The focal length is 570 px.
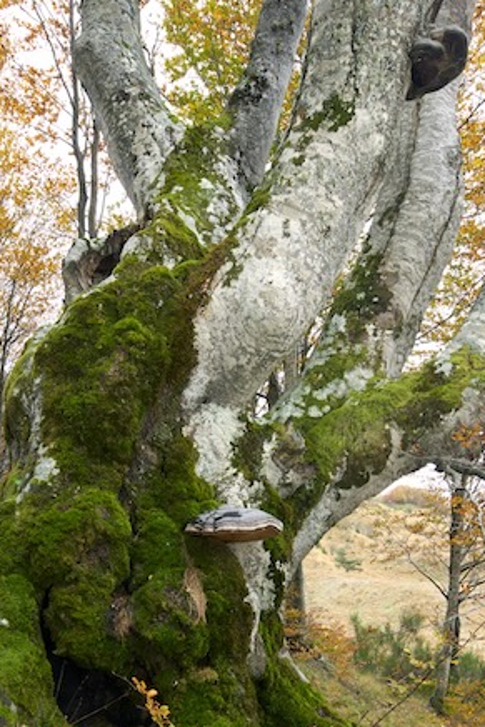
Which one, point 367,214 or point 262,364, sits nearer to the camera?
point 262,364

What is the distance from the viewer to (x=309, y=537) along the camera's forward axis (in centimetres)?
360

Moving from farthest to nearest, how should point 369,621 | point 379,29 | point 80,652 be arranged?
point 369,621, point 379,29, point 80,652

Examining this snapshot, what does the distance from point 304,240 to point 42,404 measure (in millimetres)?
1824

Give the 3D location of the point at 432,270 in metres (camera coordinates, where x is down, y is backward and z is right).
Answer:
(-0.73, -4.61, 1.51)

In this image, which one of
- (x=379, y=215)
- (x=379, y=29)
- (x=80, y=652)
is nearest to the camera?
(x=80, y=652)

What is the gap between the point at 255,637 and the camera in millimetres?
3028

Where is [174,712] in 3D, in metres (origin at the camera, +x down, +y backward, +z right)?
(1.65, -2.56, -0.32)

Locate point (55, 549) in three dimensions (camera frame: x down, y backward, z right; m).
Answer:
(0.90, -2.65, -0.90)

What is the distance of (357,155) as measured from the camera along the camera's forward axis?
12.2 feet

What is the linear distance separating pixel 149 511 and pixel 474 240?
376 inches

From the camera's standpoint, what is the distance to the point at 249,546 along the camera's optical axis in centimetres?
317

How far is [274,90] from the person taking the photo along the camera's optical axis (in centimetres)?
524

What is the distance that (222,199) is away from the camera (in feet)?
15.0

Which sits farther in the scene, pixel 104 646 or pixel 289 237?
pixel 289 237

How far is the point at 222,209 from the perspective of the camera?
4.50 metres

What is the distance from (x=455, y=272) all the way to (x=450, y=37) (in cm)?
778

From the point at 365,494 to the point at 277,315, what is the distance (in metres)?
1.38

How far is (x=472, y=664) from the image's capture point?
10.9m

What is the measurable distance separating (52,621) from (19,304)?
440 inches

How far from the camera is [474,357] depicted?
4.21m

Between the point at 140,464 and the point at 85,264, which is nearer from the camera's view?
the point at 140,464

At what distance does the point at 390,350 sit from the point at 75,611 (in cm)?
283
